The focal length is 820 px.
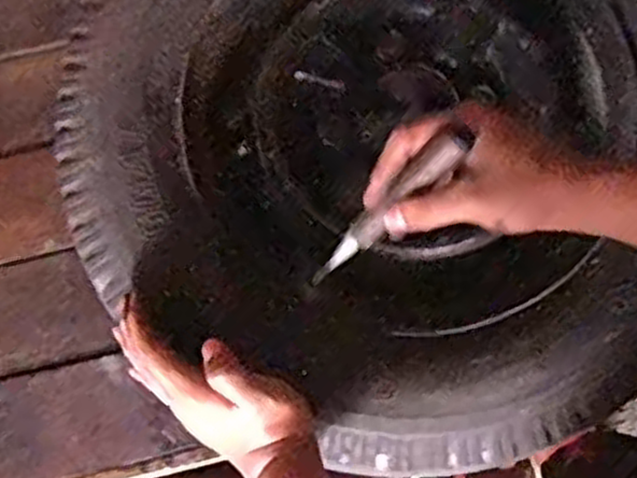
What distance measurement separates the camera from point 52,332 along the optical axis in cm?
72.4

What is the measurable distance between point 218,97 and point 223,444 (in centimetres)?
25.0

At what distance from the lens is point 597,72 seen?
0.613 m

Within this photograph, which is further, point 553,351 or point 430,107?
point 430,107

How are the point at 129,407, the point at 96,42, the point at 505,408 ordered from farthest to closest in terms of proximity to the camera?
the point at 129,407 > the point at 96,42 > the point at 505,408

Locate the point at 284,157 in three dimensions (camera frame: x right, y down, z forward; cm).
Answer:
(-2.4, -5.9, 60.4)

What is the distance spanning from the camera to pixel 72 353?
2.354 ft

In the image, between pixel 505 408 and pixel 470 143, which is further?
pixel 505 408

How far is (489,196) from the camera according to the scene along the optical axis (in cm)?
46.4

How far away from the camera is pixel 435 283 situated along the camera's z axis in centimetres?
57.5

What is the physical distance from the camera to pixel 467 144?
1.509 ft

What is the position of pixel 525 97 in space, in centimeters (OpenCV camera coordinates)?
(15.5, -10.5, 60.5)

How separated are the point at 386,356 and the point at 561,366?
0.121 metres

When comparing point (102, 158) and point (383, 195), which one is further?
point (102, 158)

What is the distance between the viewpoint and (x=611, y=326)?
0.551m

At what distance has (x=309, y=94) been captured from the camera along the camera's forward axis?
24.29 inches

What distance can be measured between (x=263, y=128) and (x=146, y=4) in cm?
12.6

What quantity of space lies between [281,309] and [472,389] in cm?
14.4

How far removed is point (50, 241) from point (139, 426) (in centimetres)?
18.4

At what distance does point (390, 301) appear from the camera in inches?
22.63

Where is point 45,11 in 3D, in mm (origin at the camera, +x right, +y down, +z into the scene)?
(-241, -202, 750)

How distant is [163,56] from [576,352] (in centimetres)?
36.5

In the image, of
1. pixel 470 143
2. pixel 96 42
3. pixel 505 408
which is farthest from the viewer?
pixel 96 42
